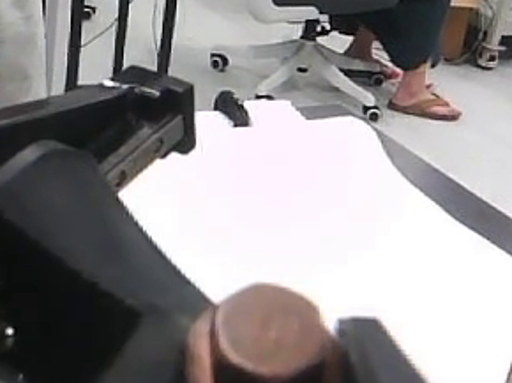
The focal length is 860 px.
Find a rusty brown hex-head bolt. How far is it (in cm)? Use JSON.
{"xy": [260, 348], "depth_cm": 10.0}
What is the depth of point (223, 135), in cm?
81.1
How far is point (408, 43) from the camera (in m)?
2.966
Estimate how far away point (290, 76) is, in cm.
302.3
